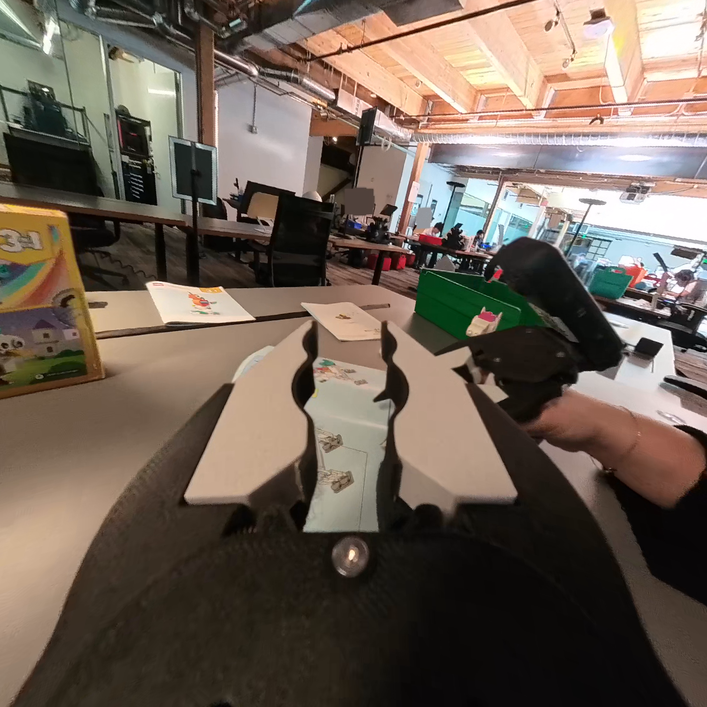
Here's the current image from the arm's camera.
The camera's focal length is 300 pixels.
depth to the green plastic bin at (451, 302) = 599 mm
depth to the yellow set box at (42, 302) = 228 mm
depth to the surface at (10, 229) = 203 mm
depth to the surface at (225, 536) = 56 mm
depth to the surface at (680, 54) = 3611 mm
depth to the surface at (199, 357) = 348 mm
